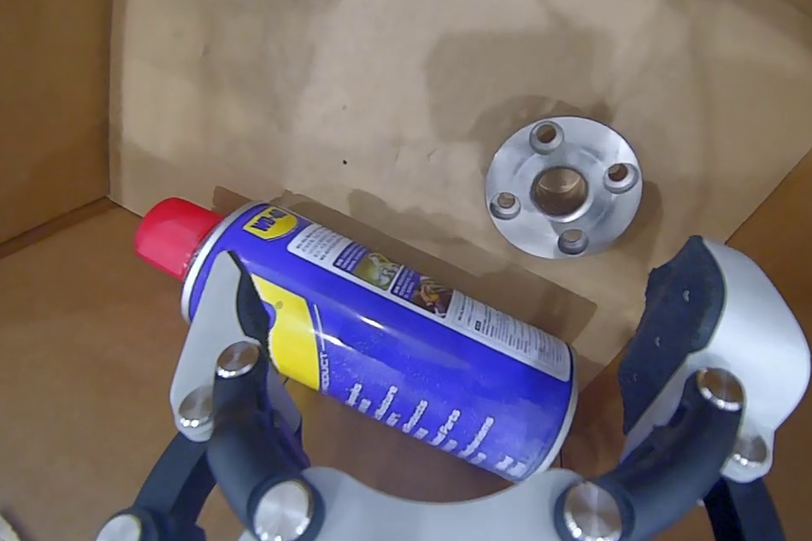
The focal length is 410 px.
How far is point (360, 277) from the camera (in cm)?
16.1
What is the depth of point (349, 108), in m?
0.174
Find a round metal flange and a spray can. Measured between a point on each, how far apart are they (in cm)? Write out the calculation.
Round metal flange: at (565, 185), depth ≈ 15.1 cm
Spray can: at (384, 336), depth ≈ 15.3 cm
Offset in the image plane ≈ 8.8 cm
Depth offset = 15.3 − 15.1 = 0.2 cm
Distance = √(offset in the image plane² + depth offset²) = √(8.8² + 0.2²) = 8.8 cm
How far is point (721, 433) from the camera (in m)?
0.068
